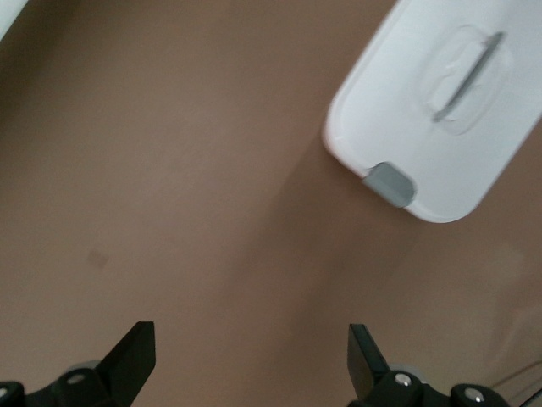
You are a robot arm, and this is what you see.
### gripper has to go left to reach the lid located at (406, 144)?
no

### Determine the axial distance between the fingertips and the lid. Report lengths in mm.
Close to 259 millimeters.

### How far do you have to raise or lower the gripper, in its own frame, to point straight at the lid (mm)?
Moving 119 millimeters up aligns it.

